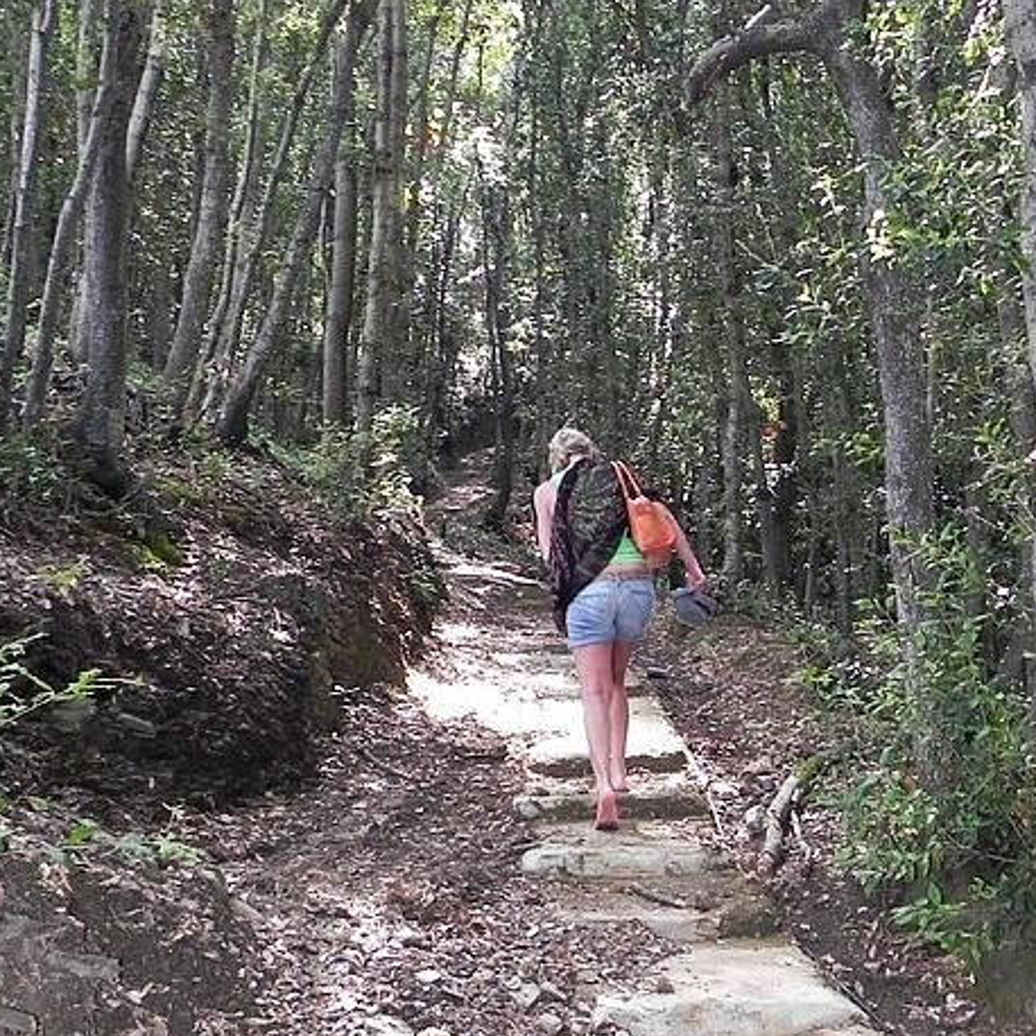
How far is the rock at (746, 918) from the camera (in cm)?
514.8
